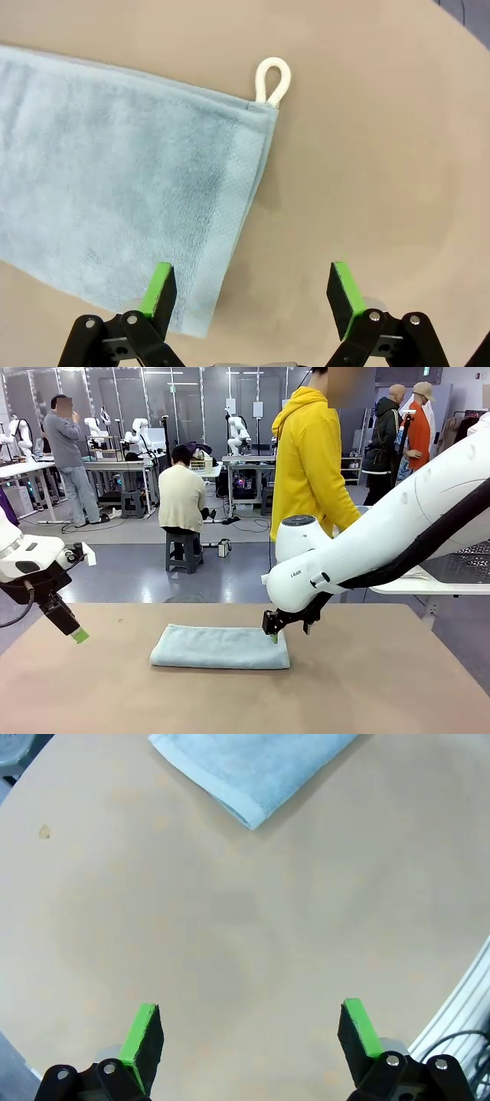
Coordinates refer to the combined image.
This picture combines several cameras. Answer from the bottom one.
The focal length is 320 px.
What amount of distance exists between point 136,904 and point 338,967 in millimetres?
222

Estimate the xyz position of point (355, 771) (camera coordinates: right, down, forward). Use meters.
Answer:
(0.123, -0.164, 0.320)

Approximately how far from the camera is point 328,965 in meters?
0.322

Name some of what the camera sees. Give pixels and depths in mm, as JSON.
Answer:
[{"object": "towel", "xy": [262, 751], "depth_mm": 320}]

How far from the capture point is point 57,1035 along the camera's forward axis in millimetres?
325

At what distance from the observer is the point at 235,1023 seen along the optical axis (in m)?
0.324

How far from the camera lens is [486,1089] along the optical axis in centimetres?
45.0

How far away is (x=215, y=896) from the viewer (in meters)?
0.323

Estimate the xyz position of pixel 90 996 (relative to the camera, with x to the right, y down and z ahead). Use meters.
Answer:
(-0.174, 0.088, 0.325)

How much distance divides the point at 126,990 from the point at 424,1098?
1.003ft

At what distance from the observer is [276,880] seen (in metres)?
0.322

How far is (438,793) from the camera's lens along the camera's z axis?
1.046ft

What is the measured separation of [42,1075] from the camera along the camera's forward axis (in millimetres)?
325

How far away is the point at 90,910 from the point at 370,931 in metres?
0.301

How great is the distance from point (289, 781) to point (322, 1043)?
28.4cm
